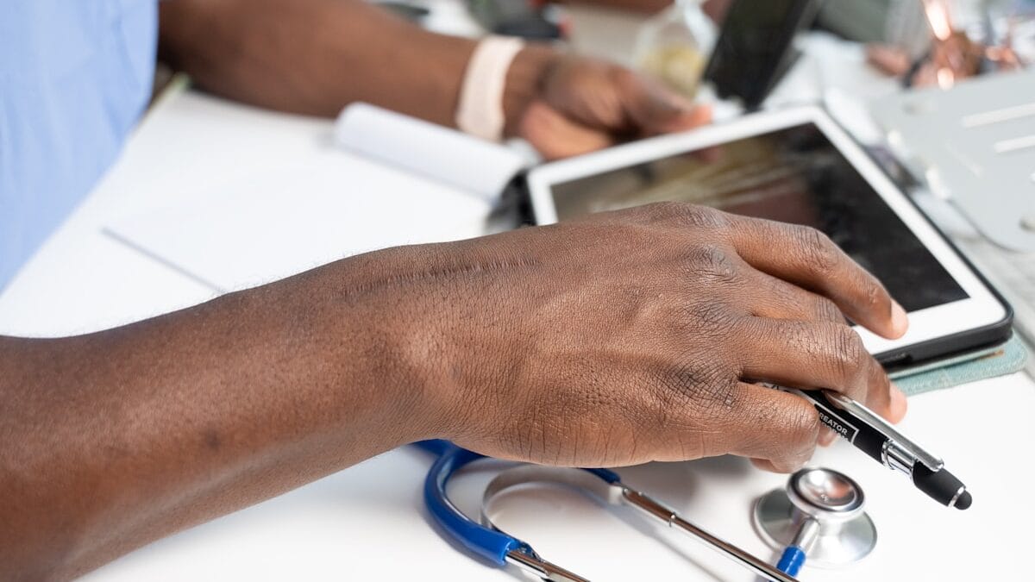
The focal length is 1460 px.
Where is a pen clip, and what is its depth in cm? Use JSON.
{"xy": [885, 430], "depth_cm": 50.1}
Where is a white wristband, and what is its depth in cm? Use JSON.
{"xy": [486, 87], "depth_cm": 82.5}
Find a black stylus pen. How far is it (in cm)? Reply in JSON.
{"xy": [887, 447], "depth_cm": 50.0}
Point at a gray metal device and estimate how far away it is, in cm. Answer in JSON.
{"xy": [818, 518], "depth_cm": 51.8}
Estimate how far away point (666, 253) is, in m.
0.55
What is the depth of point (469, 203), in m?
0.72
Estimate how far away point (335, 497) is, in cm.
54.9
